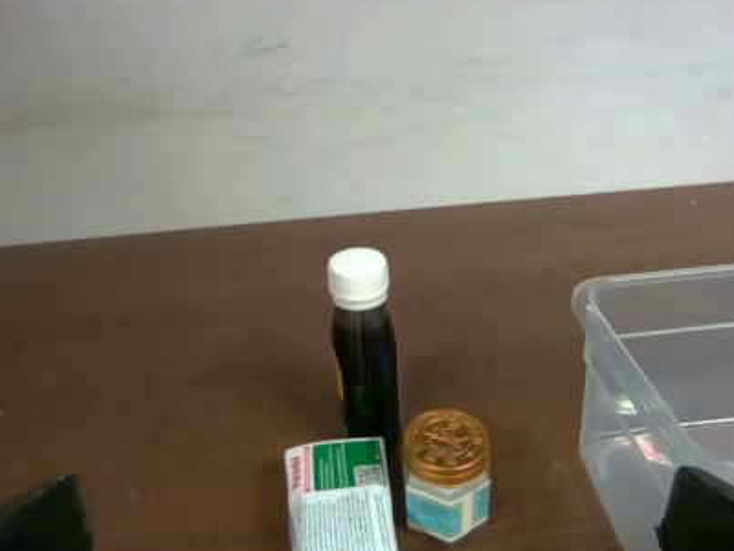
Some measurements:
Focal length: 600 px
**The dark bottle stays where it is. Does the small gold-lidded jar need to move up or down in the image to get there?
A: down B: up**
B

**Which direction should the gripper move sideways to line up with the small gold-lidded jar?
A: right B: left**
A

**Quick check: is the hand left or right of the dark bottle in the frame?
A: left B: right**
B

